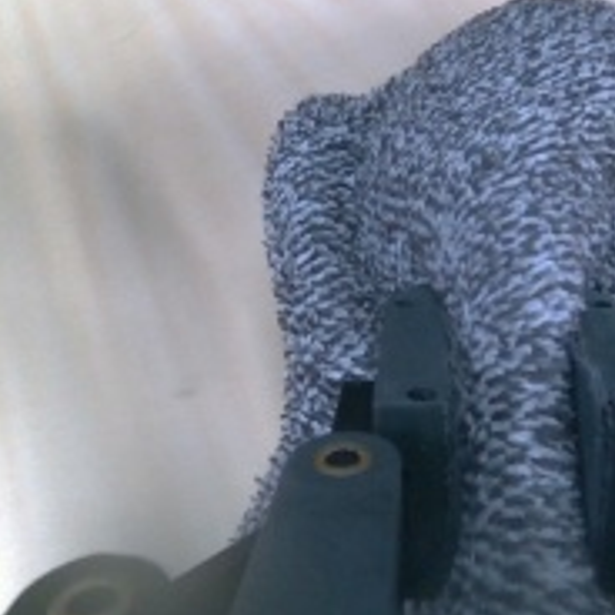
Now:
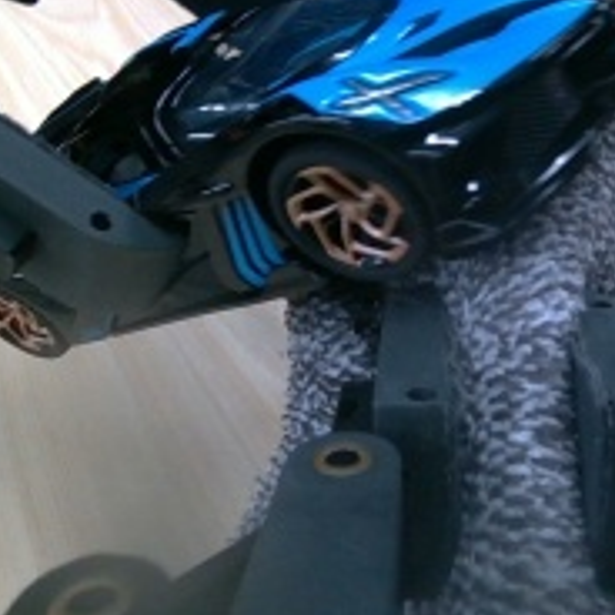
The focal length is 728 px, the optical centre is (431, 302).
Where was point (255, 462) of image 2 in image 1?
hidden
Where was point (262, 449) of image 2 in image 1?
hidden
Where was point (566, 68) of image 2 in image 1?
out of view
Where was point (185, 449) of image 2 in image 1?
hidden
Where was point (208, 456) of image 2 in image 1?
hidden
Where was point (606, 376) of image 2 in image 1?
on the gripper
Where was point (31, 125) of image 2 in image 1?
out of view
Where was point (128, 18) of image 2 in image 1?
out of view
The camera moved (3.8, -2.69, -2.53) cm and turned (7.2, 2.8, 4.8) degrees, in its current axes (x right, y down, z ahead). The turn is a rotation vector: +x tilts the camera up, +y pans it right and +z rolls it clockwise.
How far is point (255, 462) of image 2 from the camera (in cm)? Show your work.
Match in image 1: hidden, so can't triangulate
Estimated depth ≈ 19.8 cm
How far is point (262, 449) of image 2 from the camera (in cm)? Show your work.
Match in image 1: hidden, so can't triangulate
Estimated depth ≈ 20.0 cm
